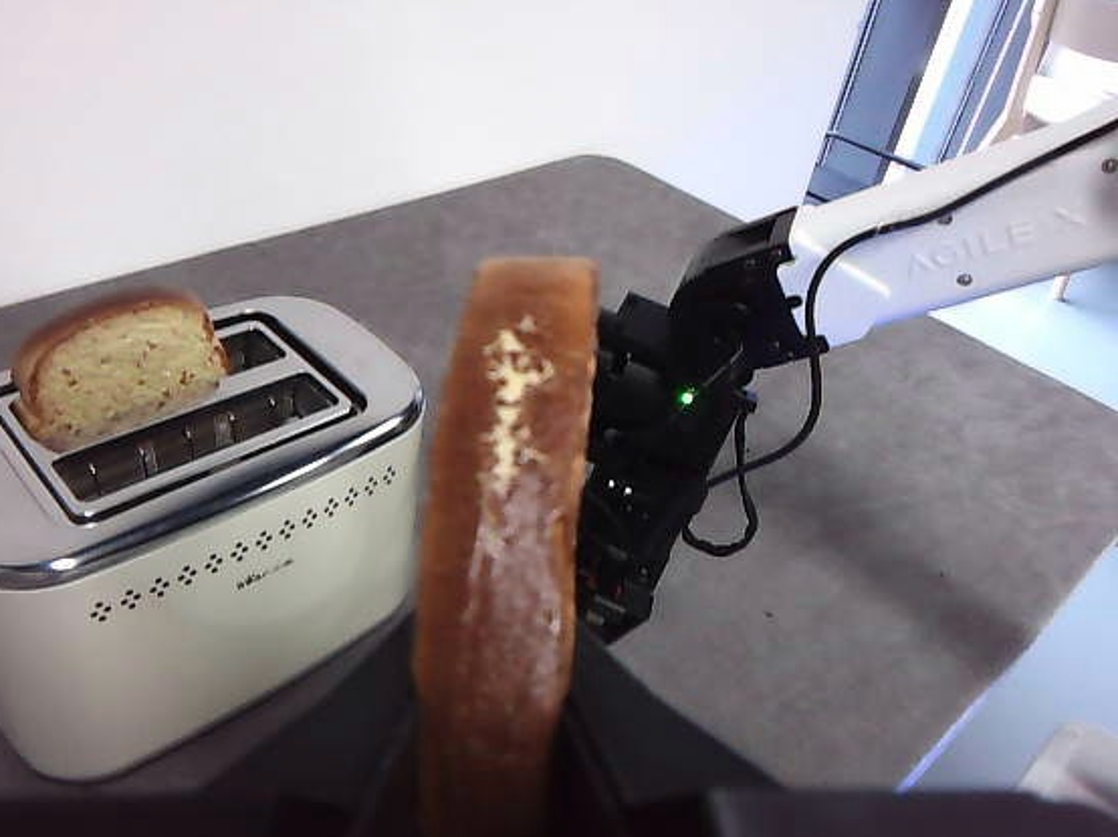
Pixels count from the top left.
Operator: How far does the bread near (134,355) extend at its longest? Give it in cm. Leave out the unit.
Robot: 9.9
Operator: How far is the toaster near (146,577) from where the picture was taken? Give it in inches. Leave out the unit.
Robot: 16.6
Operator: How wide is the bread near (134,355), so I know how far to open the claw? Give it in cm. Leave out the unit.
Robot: 6.4
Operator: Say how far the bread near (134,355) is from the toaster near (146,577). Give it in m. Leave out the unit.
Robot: 0.119
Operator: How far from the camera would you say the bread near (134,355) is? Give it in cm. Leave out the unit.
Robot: 47.0
